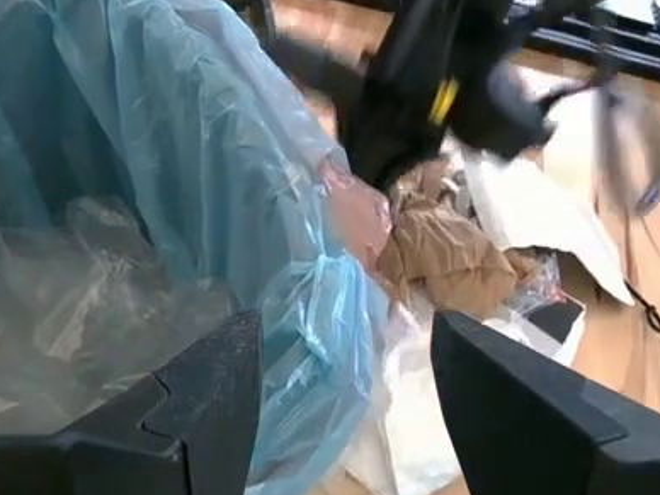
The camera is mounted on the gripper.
Q1. How far do you have to raise or lower the gripper, in its own frame, to point straight at the bin near (118,82) (cm)?
A1. Looks like 4.5 centimetres up.

Q2. Compute the lateral displacement of the bin near (118,82) from the center of the fingertips. [cm]
A2. 5.9 centimetres left, roughly.

Q3. What's the camera's distance to the bin near (118,82) (cm)?
A3. 15.1 centimetres, roughly.

